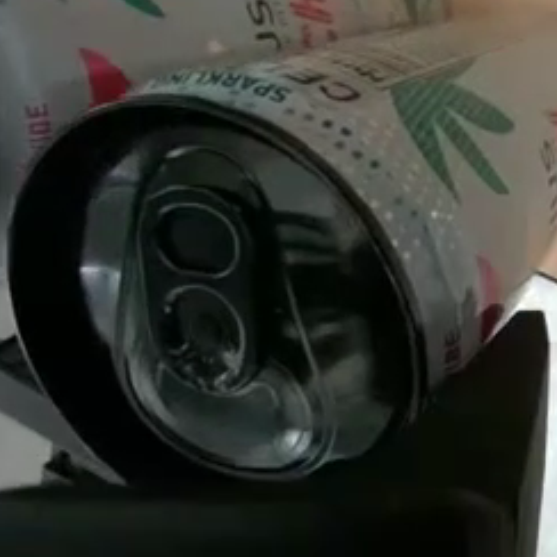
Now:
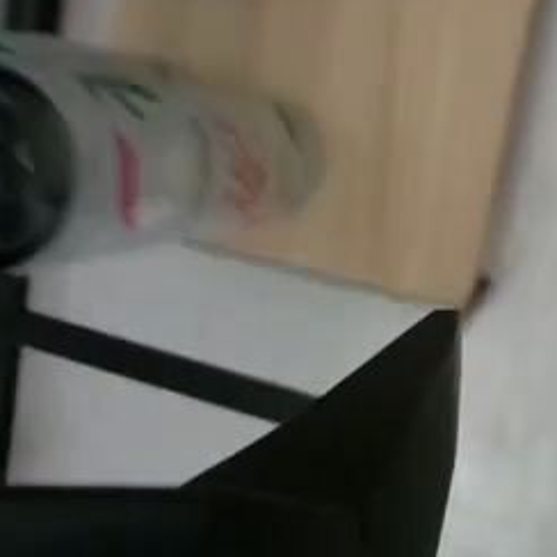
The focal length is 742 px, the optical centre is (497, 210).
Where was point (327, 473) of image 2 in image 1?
on the gripper
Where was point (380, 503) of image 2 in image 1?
on the gripper
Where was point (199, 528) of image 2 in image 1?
on the gripper
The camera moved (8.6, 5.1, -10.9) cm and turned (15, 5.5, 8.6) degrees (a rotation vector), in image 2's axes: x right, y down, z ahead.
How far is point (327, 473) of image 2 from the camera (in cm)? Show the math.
In image 1: it moves with the camera, so can't triangulate
Depth ≈ 6.0 cm
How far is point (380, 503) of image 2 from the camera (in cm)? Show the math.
In image 1: it moves with the camera, so can't triangulate
Depth ≈ 6.1 cm
